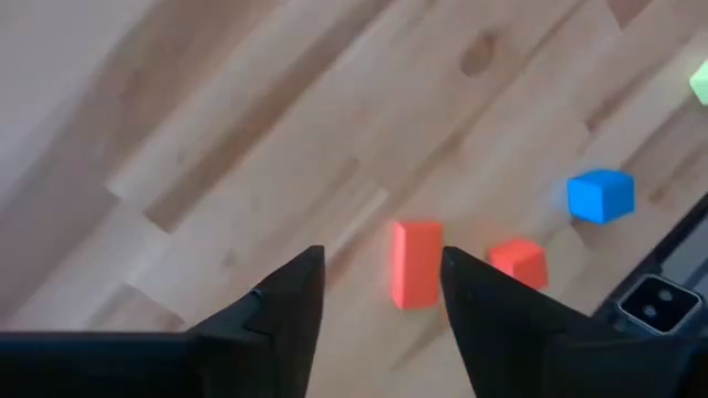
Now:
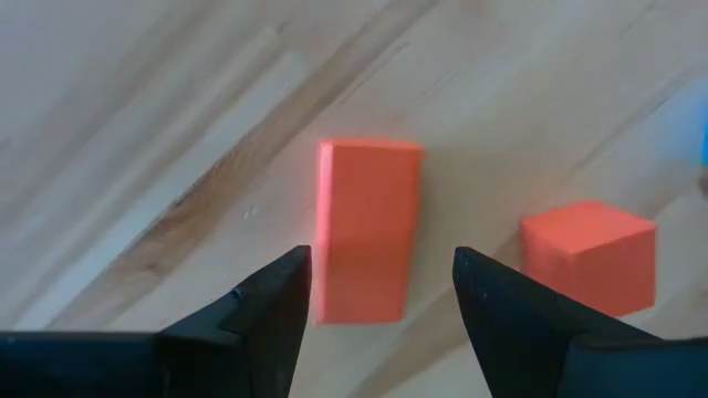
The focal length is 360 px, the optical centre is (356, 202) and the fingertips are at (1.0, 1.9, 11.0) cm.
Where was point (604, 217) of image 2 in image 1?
[522, 248]
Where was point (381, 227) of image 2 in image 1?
[426, 262]
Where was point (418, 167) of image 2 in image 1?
[440, 231]
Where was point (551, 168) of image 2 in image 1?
[499, 224]
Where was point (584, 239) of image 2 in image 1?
[514, 260]
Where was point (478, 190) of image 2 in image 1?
[466, 239]
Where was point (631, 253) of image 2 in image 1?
[532, 265]
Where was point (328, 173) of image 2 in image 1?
[400, 238]
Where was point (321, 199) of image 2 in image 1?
[399, 253]
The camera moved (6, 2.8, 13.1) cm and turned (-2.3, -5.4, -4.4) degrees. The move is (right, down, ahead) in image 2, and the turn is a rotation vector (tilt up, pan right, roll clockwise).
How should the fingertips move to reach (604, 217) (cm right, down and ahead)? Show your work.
Same point in image 1: (522, 248)
Lens distortion: too large to triangulate
Estimated depth: about 12.3 cm
Right of the camera = (x - centre x) * depth / focal length = (604 - 356) * 12.3 / 360 = 8.5 cm
Down from the camera = (y - centre y) * depth / focal length = (217 - 202) * 12.3 / 360 = 0.5 cm
Offset = (right, down, depth) - fingertips = (8.5, 0.5, 12.3) - (1.0, 1.9, 11.0) = (7.5, -1.4, 1.3) cm
Between the fingers? no
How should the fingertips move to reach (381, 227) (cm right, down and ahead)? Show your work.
Same point in image 1: (426, 262)
Lens distortion: small
Without the rotation = (426, 262) rotated by (2.3, 5.4, 4.4) degrees = (457, 255)
Disparity in x = 457 - 381 = 76 px
Pixels from centre = 457 - 356 = 101 px
Depth = (focal length * move right - pixels from centre * move ahead) / disparity = (360 * 6 - 101 * 13.1) / 76 = (2160 - 1323.1) / 76 = 836.9 / 76 = 11.0 cm
Right of the camera = (x - centre x) * depth / focal length = (381 - 356) * 11.0 / 360 = 0.8 cm
Down from the camera = (y - centre y) * depth / focal length = (227 - 202) * 11.0 / 360 = 0.8 cm
Offset = (right, down, depth) - fingertips = (0.8, 0.8, 11.0) - (1.0, 1.9, 11.0) = (-0.2, -1.1, 0.0) cm
Between the fingers? maybe
